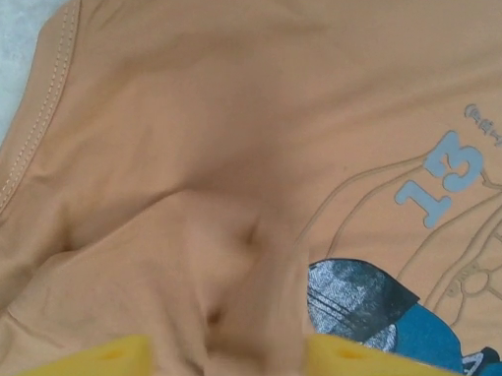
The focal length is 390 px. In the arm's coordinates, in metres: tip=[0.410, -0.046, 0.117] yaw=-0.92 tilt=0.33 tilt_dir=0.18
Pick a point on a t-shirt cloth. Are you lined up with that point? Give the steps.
T-shirt cloth: at (222, 131)
Spot straight below the gripper: (195, 251)
Gap right in the picture ~ 0.013 m
Gap up in the picture ~ 0.057 m
Picture right, in the arm's axes = (cos(yaw), sin(yaw)) = (cos(-0.92), sin(-0.92)) = (0.606, -0.796)
Picture up, in the arm's axes = (-sin(yaw), cos(yaw)) = (0.796, 0.606)
Move = gap right * picture right + gap up * picture up = 0.013 * (0.606, -0.796) + 0.057 * (0.796, 0.606) = (0.053, 0.024) m
Goal = tip + move = (0.410, -0.046) + (0.053, 0.024) = (0.463, -0.022) m
Distance to move = sqrt(0.053**2 + 0.024**2) = 0.058 m
Lined up (within 0.02 m)? 0.058 >= 0.02, so no
